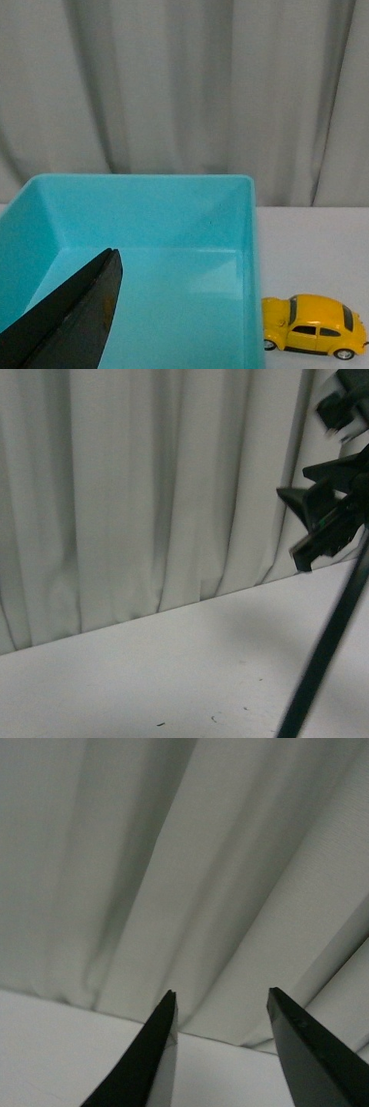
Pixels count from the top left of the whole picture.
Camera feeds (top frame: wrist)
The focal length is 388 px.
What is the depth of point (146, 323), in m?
0.38
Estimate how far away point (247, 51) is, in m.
0.42
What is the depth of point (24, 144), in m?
0.49
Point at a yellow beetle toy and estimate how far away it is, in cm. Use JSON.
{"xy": [314, 324], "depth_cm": 33.9}
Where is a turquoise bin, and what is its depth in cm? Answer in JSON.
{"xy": [251, 224], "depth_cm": 36.7}
